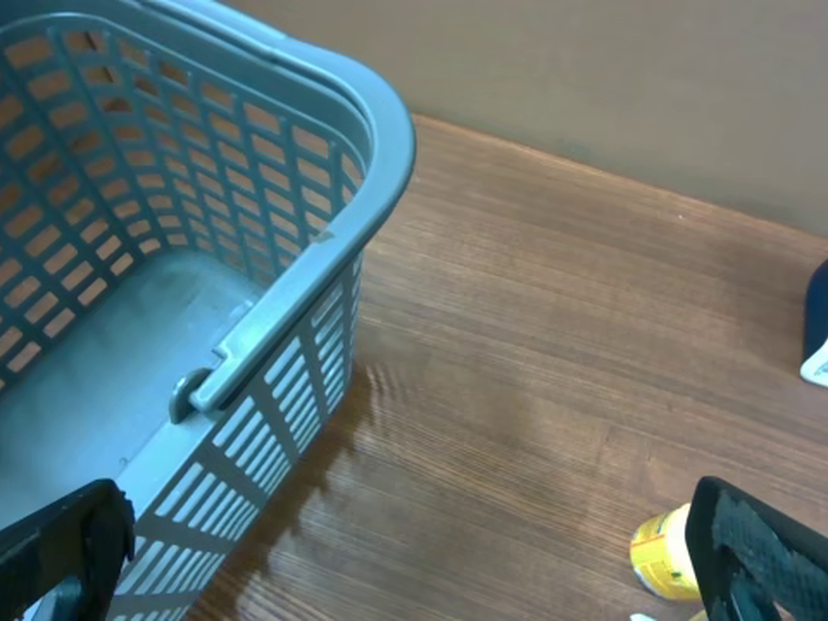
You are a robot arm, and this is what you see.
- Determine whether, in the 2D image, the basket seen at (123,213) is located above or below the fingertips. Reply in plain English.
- In the 2D image, the basket seen at (123,213) is above the fingertips.
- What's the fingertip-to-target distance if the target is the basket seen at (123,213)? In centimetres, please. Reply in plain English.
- About 44.7 cm.
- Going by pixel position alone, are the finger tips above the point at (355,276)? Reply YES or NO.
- NO.
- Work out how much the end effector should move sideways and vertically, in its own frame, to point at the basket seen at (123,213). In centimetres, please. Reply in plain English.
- Move 23.6 cm left and 5.6 cm down.
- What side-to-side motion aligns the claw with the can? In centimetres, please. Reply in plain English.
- My estimate is 16.9 cm right.
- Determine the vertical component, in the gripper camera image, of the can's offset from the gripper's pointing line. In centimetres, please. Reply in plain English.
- 24.4 cm down relative to the gripper axis.
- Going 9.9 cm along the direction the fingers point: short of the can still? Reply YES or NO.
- YES
